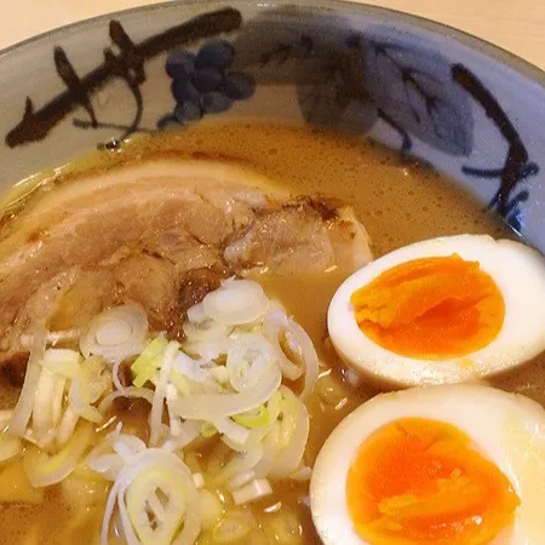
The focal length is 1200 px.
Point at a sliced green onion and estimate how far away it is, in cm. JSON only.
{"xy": [148, 361], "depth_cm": 27.3}
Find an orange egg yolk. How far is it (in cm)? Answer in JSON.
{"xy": [431, 308], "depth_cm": 27.3}
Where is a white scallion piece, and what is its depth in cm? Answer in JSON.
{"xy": [29, 383], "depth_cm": 27.4}
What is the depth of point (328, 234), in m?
0.30
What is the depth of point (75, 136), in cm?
33.1
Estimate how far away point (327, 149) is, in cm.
33.1
